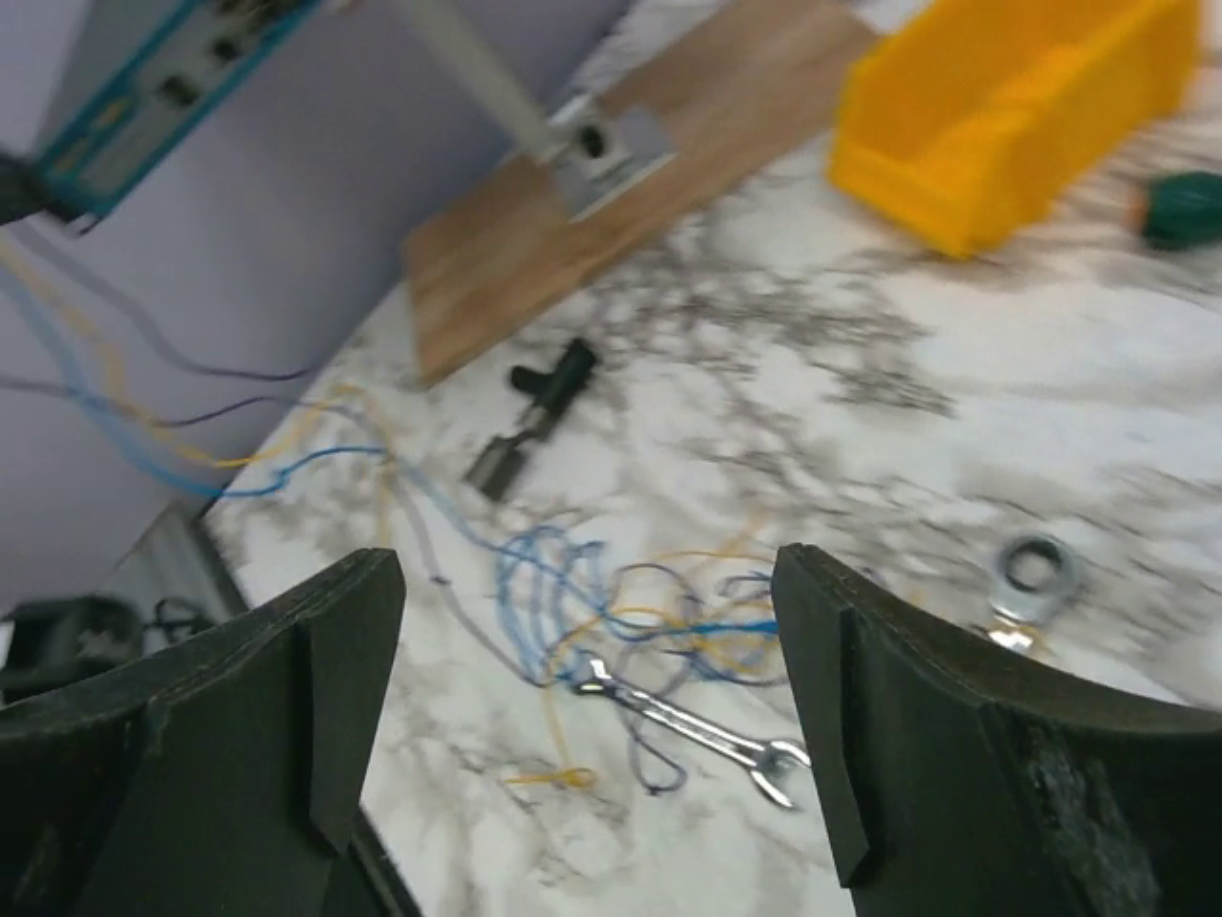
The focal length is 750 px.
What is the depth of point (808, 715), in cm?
12.7
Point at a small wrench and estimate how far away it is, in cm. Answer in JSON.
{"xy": [766, 759], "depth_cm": 34.5}
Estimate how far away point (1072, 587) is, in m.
0.311
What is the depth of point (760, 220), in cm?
52.7
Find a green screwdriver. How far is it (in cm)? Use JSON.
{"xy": [1180, 205], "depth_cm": 34.6}
